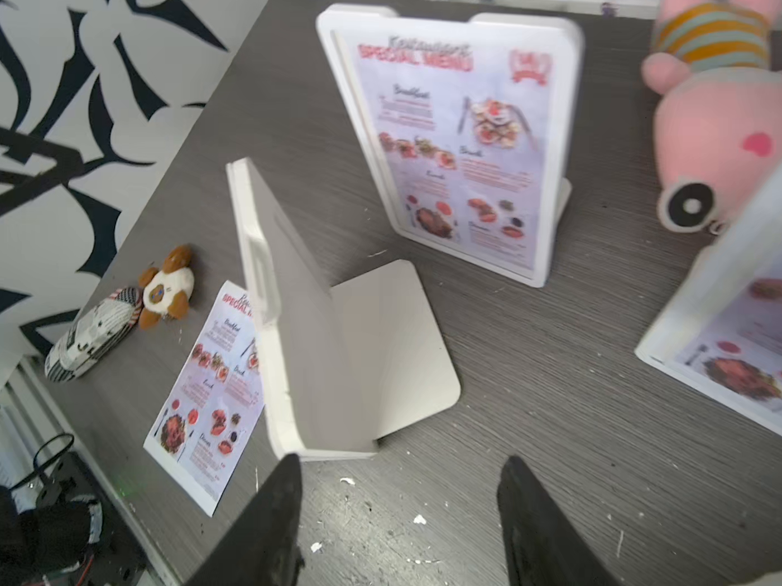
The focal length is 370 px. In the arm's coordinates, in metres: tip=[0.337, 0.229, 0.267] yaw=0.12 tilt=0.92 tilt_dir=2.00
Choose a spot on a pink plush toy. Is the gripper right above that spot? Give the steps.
Pink plush toy: pixel (735, 110)
Going straight down, the gripper lands at: (527, 441)
Error right in the picture ≈ 0.170 m
Error up in the picture ≈ 0.201 m
Picture right, in the arm's axes = (cos(yaw), sin(yaw)) = (cos(0.12), sin(0.12)) = (0.993, 0.120)
Picture up, in the arm's axes = (-sin(yaw), cos(yaw)) = (-0.120, 0.993)
Move = error right * picture right + error up * picture up = 0.170 * (0.993, 0.120) + 0.201 * (-0.120, 0.993) = (0.145, 0.220) m
Target = tip + move = (0.337, 0.229) + (0.145, 0.220) = (0.482, 0.449) m
Length of the move = sqrt(0.145^2 + 0.220^2) = 0.263 m
Lined up (within 0.02 m)? 0.263 >= 0.02, so no
